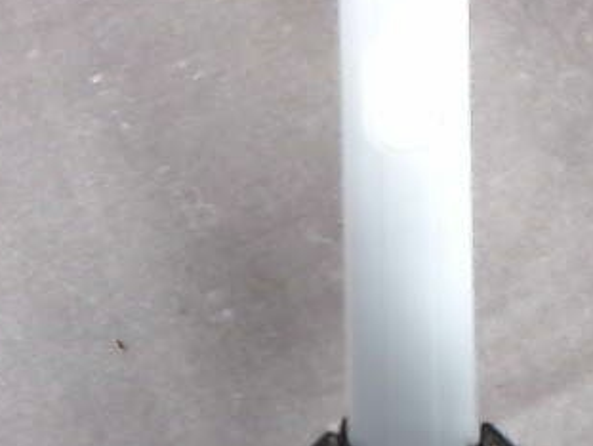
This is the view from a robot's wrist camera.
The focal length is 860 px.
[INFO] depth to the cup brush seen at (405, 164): 4.6 inches
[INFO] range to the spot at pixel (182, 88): 17.0 inches
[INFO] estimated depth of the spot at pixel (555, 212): 15.1 inches
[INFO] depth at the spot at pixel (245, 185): 15.9 inches
